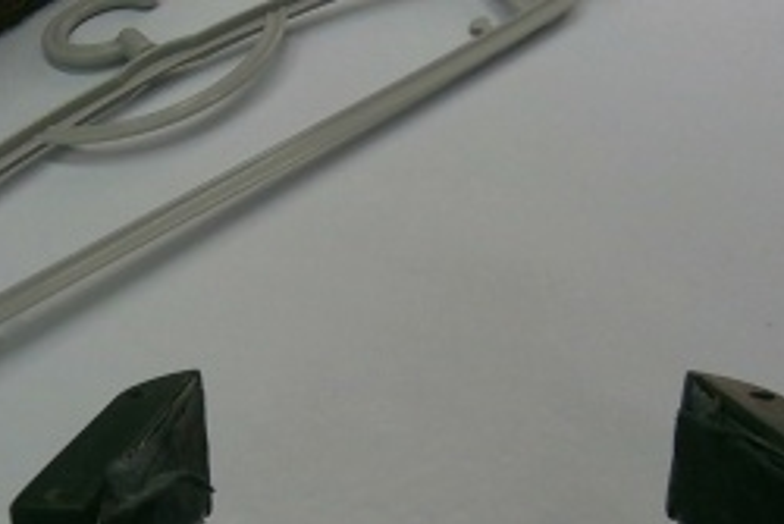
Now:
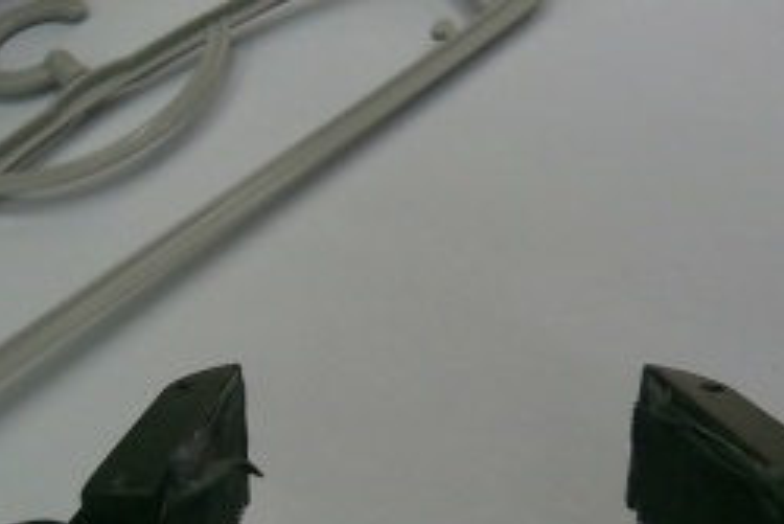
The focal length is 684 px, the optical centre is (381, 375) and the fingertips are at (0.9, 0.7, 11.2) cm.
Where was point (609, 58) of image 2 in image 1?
[634, 58]
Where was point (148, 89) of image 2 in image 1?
[207, 67]
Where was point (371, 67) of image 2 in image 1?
[411, 56]
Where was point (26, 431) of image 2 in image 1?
[70, 344]
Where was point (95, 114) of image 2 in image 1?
[157, 86]
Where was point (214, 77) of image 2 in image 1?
[266, 59]
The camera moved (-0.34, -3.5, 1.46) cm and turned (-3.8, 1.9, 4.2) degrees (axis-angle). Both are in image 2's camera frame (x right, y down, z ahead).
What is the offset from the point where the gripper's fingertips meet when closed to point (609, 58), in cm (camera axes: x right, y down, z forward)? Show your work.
Match in image 1: (634, 58)
Lens distortion: small
Corrected for the turn = (634, 58) rotated by (3.8, -1.9, -4.2) degrees = (591, -12)
Disparity in y = -12 - 58 = -70 px
Pixels from centre = -12 - 375 = -387 px
Depth = (focal length * move down - pixels from centre * move ahead) / disparity = (684 * (-3.5) - (-387) * 1.46) / (-70) = (-2394 - (-565.02)) / (-70) = -1828.98 / (-70) = 26.1 cm
Right of the camera ≈ 8.8 cm
Down from the camera ≈ -12.2 cm
From the fingertips = (right, down, depth) - fingertips = (8.8, -12.2, 26.1) - (0.9, 0.7, 11.2) = (7.9, -12.9, 14.9) cm
Between the fingers? no
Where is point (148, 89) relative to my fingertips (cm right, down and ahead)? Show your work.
Match in image 1: (207, 67)
Lens distortion: small
Corrected for the turn = (207, 67) rotated by (3.8, -1.9, -4.2) degrees = (152, 23)
Disparity in y = 23 - 89 = -66 px
Pixels from centre = 23 - 375 = -352 px
Depth = (focal length * move down - pixels from centre * move ahead) / disparity = (684 * (-3.5) - (-352) * 1.46) / (-66) = (-2394 - (-513.92)) / (-66) = -1880.08 / (-66) = 28.5 cm
Right of the camera = (x - centre x) * depth / focal length = (148 - 381) * 28.5 / 684 = -9.7 cm
Down from the camera = (y - centre y) * depth / focal length = (89 - 375) * 28.5 / 684 = -11.9 cm
From the fingertips = (right, down, depth) - fingertips = (-9.7, -11.9, 28.5) - (0.9, 0.7, 11.2) = (-10.6, -12.6, 17.3) cm
Between the fingers? no
